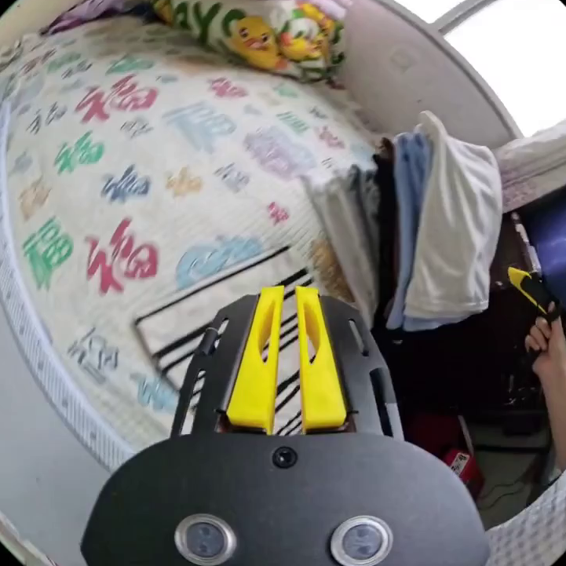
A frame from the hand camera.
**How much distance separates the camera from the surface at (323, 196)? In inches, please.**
16 inches.

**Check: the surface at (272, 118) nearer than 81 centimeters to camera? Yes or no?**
yes

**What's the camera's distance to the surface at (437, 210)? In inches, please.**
The surface at (437, 210) sits about 10 inches away.

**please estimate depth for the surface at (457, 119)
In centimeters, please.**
56 centimeters or so.

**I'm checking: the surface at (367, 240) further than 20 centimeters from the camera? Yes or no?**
yes

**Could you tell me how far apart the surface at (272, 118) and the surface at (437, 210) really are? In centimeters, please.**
They're about 45 centimeters apart.

